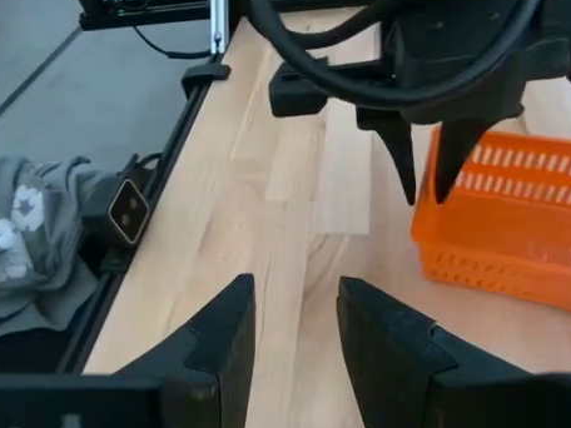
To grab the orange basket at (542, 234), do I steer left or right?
right

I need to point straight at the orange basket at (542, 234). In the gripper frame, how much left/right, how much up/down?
right by 19.5 cm, then down by 6.0 cm

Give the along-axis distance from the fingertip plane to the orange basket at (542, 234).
18.0 cm

